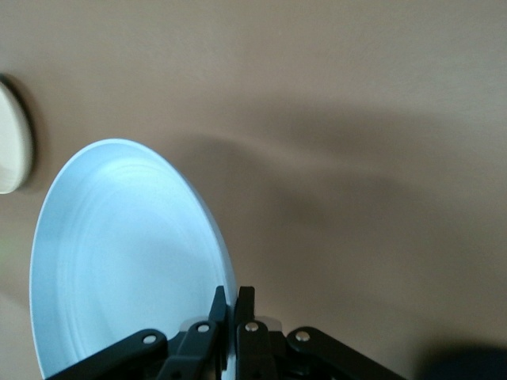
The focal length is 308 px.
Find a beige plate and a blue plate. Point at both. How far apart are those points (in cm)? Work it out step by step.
Beige plate: at (12, 143), depth: about 47.4 cm
Blue plate: at (127, 254), depth: about 23.1 cm
Difference in the image plane: about 30.9 cm
Depth difference = 47.4 - 23.1 = 24.3 cm
Straight-line distance = sqrt(difference in the image plane^2 + depth difference^2) = sqrt(30.9^2 + 24.3^2) = 39.3 cm
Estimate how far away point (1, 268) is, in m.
0.62
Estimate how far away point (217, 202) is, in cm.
33.8
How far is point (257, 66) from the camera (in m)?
0.28
